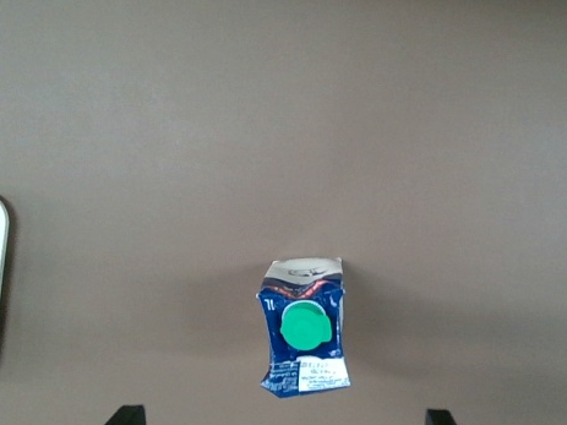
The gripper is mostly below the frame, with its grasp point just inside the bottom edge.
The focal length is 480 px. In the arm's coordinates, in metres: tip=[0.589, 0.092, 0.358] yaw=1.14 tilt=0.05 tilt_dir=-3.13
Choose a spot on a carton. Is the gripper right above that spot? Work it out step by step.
Carton: pixel (305, 330)
Going straight down, the gripper lands at: (309, 318)
Gap right in the image ~ -0.003 m
Gap up in the image ~ -0.009 m
Image right, in the arm's axes = (cos(yaw), sin(yaw)) = (cos(1.14), sin(1.14)) = (0.418, 0.909)
Image up, in the arm's axes = (-sin(yaw), cos(yaw)) = (-0.909, 0.418)
Move = gap right * image right + gap up * image up = -0.003 * (0.418, 0.909) + (-0.009) * (-0.909, 0.418) = (0.007, -0.006) m
New position = tip + move = (0.589, 0.092) + (0.007, -0.006) = (0.596, 0.086) m
Length of the move = sqrt(0.007**2 + (-0.006)**2) = 0.009 m
Lined up (within 0.02 m)? 0.009 < 0.02, so yes
